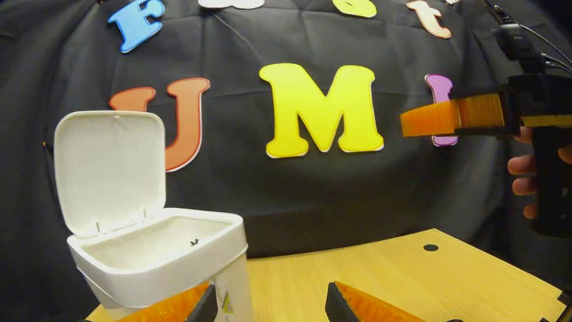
Operator: What's the length of the vector from pixel (263, 99) to the white garbage bin at (175, 274), in centimeters? No need to be exact. Spell it out.
Robot: Fifty-four centimetres.
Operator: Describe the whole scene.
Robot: A white bin with its lid open stands on the left by a light wooden table. Behind it, colorful letters are fixed to a black cloth backdrop. On the right, a hand holds a black device with an orange tip, and two more orange tips show at the bottom edge.
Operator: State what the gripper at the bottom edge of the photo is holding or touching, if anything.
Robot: The gripper isn't holding anything; its orange-tipped fingers are open and empty.
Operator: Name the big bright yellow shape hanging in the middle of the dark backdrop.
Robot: A letter M
Operator: Find the real distance, not the image one, between pixel (182, 68) and pixel (134, 87). I need it in centimeters. No need to be exact. Spell it out.
Robot: Sixteen centimetres.
Operator: Which one is more in the foreground, pixel (162, 319) or the white garbage bin at (175, 274)?
Robot: Pixel (162, 319).
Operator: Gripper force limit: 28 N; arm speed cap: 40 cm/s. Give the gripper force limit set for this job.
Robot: 28 N
